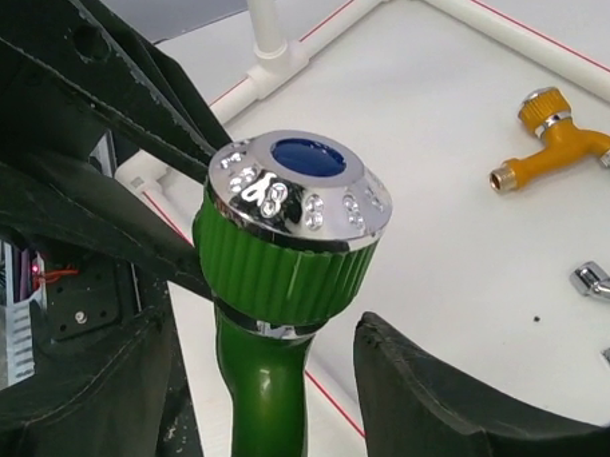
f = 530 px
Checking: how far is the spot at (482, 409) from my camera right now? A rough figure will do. Around 3 in.
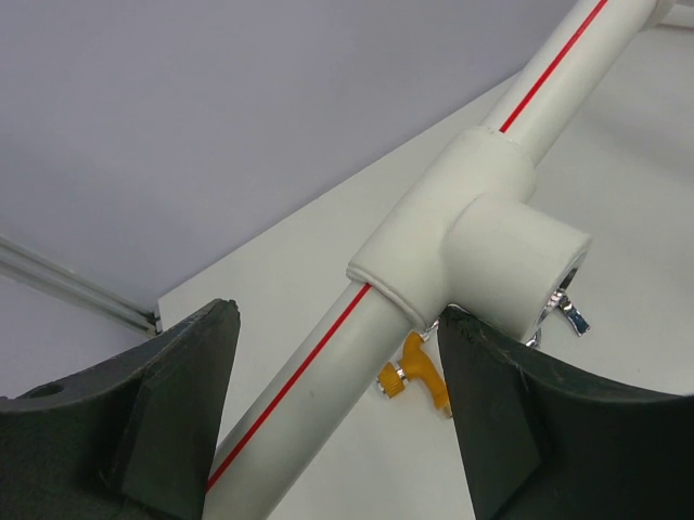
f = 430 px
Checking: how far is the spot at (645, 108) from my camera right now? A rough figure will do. Around 22 in.
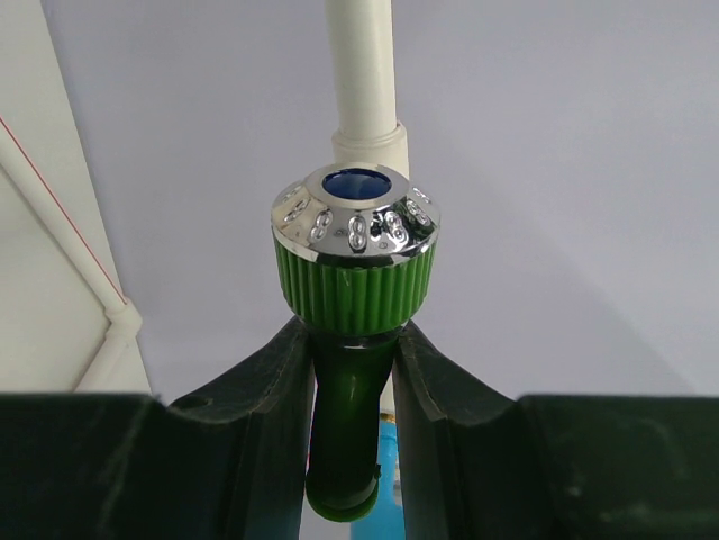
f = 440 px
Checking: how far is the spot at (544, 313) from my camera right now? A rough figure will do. Around 22 in.
